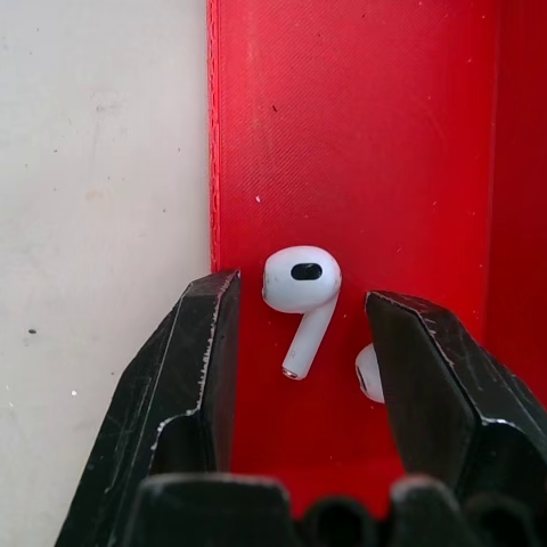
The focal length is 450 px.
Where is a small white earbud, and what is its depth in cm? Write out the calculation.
Pixel: (301, 274)
Edge pixels: (290, 377), (306, 246)
Size in the image = √((306 − 290)² + (377 − 246)²) = 132 px
Real size ≈ 3.1 cm
Depth = focal length × real size ÷ size in the image = 450 × 3.1 ÷ 132 = 10.6 cm
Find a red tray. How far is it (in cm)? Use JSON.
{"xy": [417, 137], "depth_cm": 11.0}
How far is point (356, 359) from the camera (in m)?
0.111
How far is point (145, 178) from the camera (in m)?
0.107
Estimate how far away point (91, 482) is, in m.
0.054
